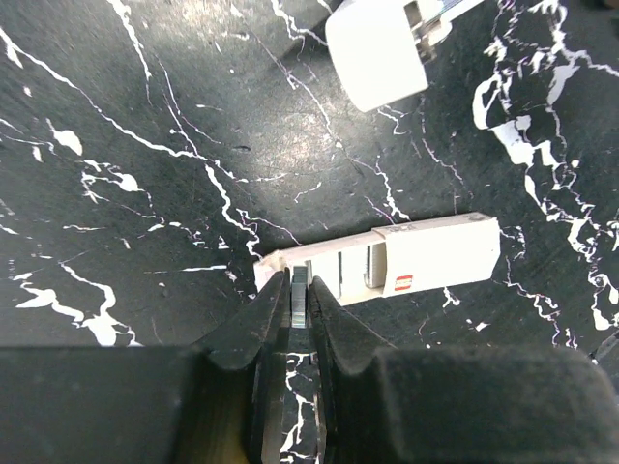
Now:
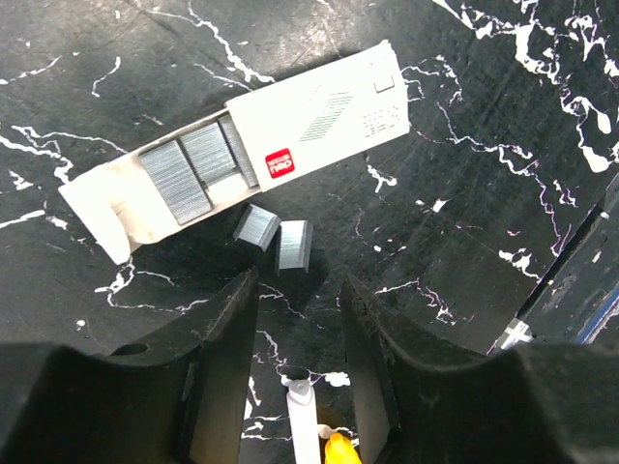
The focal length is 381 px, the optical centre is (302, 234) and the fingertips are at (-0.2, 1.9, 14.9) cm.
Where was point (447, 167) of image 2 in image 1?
[496, 301]
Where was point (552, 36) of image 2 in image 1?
[596, 230]
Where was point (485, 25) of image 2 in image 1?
[554, 213]
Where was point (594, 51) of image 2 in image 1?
out of view
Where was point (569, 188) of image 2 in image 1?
[576, 336]
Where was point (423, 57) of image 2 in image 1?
[507, 225]
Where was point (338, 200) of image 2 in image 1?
[415, 306]
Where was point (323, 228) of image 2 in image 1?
[398, 323]
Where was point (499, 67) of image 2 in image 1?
[555, 242]
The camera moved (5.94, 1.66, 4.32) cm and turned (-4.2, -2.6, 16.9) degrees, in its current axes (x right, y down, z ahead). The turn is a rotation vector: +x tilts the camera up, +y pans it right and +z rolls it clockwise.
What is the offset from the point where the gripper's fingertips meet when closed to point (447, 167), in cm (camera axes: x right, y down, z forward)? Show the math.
Match in image 1: (496, 301)
Lens distortion: small
With the camera's turn undone = (496, 301) rotated by (4.2, 2.6, -16.9) degrees = (524, 211)
Shift in x = 524 − 447 = 77 px
Pixels from centre = 524 − 302 = 222 px
Depth = (focal length × move right − pixels from centre × move ahead) / shift = (381 × 5.94 − 222 × 4.32) / 77 = (2263.14 − 959.04) / 77 = 1304.1 / 77 = 16.9 cm
Right of the camera = (x − centre x) × depth / focal length = (447 − 302) × 16.9 / 381 = 6.4 cm
Down from the camera = (y − centre y) × depth / focal length = (167 − 234) × 16.9 / 381 = -3.0 cm
Offset = (right, down, depth) − fingertips = (6.4, -3.0, 16.9) − (-0.2, 1.9, 14.9) = (6.6, -4.9, 2.0) cm
Between the fingers? no
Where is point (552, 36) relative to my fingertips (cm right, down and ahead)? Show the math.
Match in image 1: (596, 230)
Lens distortion: small
With the camera's turn undone = (596, 230) rotated by (4.2, 2.6, -16.9) degrees = (609, 109)
Shift in y = 109 − 36 = 73 px
Pixels from centre = 109 − 234 = -125 px
Depth = (focal length × move down − pixels from centre × move ahead) / shift = (381 × 1.66 − (-125) × 4.32) / 73 = (632.46 − (-540)) / 73 = 1172.46 / 73 = 16.1 cm
Right of the camera ≈ 10.8 cm
Down from the camera ≈ -8.6 cm
Offset = (right, down, depth) − fingertips = (10.8, -8.6, 16.1) − (-0.2, 1.9, 14.9) = (11.0, -10.5, 1.2) cm
Between the fingers? no
